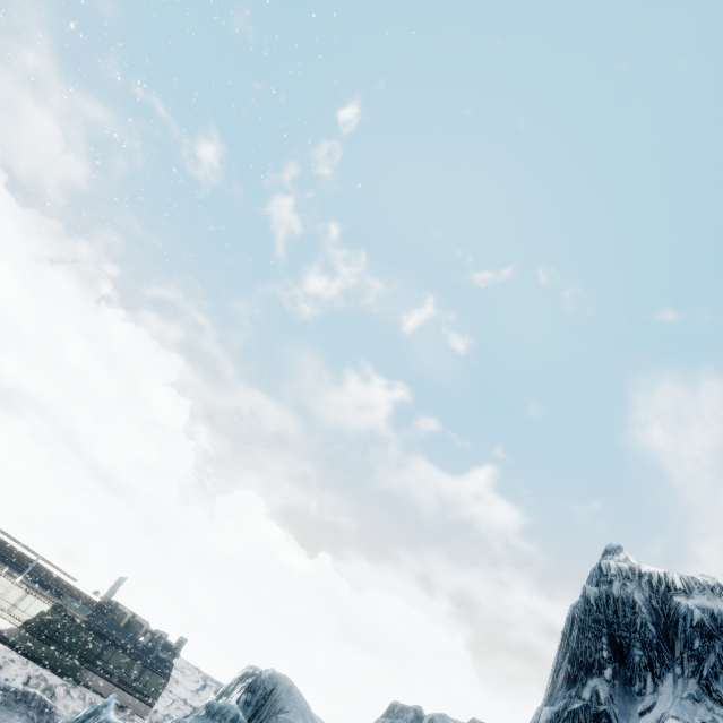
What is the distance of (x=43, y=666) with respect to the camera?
25838mm

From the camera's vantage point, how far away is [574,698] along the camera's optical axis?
51.0 ft

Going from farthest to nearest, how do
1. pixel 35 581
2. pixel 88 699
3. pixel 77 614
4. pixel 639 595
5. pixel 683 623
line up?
pixel 35 581, pixel 77 614, pixel 88 699, pixel 639 595, pixel 683 623

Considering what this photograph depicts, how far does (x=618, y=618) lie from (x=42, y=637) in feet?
123

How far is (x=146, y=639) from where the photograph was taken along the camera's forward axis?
129 feet

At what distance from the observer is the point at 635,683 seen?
50.0 ft

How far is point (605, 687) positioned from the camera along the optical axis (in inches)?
605

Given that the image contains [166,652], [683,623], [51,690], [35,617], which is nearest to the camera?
[683,623]

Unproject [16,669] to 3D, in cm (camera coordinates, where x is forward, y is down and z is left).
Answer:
(2205, 1875, 2104)

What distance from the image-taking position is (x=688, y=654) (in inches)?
603

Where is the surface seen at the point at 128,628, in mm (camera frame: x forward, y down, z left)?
(30923, 22800, 19916)

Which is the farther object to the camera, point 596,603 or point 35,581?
point 35,581

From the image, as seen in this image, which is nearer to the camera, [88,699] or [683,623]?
[683,623]

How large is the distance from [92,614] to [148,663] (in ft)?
20.1

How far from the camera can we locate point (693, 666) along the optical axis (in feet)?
48.5

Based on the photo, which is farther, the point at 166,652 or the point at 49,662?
the point at 166,652

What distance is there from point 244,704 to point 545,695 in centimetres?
1928

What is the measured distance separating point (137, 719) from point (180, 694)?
16.1 meters

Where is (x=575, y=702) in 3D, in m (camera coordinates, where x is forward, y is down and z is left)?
(15.28, 14.33, -9.00)

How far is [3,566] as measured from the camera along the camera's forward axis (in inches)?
1056

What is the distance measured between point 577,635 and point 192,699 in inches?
1773

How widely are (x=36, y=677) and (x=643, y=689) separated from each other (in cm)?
3425

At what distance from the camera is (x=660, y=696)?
14397 millimetres
